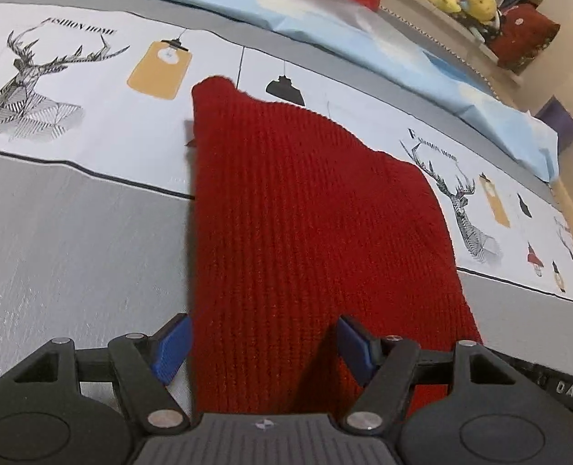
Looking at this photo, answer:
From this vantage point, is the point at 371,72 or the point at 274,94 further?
the point at 371,72

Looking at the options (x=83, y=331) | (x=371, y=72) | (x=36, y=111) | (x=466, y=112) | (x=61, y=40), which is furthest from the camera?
(x=466, y=112)

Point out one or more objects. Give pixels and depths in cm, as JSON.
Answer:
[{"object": "red knitted garment", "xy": [303, 225], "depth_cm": 20.1}, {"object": "grey bedspread", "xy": [27, 253], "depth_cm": 19.1}]

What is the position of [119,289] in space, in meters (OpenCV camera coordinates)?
(-0.116, 0.040, 0.213)

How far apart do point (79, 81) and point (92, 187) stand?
0.503ft

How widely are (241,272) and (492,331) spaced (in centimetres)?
36.2

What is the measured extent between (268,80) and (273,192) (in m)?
0.289

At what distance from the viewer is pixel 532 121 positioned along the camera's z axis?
2.708 feet

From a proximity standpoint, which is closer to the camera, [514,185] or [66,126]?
[66,126]

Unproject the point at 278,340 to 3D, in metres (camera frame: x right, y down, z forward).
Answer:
(-0.004, 0.053, 0.160)

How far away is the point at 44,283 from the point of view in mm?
189

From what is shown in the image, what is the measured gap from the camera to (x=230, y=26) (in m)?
0.482

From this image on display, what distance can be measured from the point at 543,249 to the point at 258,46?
2.306ft

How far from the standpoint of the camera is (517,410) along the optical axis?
2.16 inches

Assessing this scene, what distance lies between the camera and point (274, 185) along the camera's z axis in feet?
0.695

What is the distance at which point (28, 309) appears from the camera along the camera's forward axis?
17.4cm

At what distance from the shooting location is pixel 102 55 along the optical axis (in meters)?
0.325

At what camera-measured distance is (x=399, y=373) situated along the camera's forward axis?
0.259 ft
